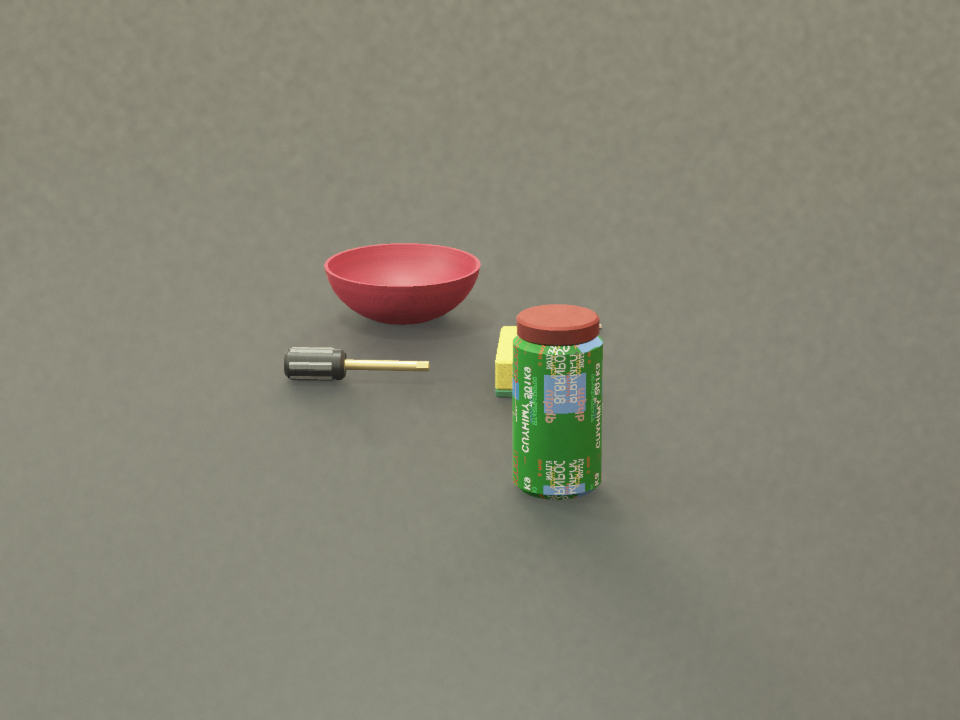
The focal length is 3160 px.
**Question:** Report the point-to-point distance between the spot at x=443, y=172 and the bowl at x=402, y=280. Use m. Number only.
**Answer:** 0.46

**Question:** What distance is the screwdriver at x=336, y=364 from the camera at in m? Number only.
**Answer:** 2.64

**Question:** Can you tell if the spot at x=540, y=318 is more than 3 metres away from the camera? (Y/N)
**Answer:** N

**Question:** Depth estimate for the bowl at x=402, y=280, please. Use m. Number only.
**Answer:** 2.87

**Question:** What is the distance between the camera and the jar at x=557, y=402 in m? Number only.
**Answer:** 2.35

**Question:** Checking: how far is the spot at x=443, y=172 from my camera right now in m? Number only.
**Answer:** 3.32

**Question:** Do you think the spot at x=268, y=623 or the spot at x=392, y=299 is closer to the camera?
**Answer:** spot at x=268, y=623

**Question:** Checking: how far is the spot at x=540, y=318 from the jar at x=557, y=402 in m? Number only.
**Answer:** 0.06

